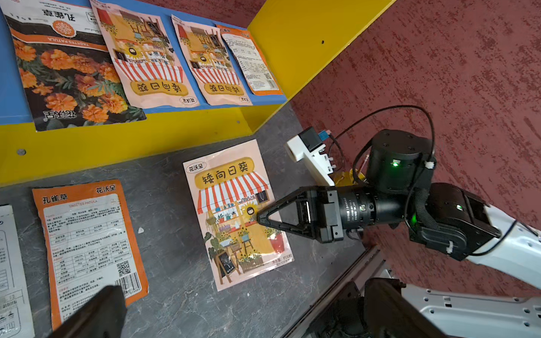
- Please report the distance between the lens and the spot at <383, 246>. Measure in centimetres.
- approx. 83.5cm
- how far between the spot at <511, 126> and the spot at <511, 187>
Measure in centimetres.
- approx. 13.0cm
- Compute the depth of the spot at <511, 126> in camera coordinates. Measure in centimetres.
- approx. 61.7cm
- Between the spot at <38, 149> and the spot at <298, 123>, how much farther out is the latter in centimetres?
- approx. 54.9cm
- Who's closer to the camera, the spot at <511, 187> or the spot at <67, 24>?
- the spot at <67, 24>
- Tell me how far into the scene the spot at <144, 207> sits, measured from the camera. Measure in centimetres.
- approx. 39.8cm
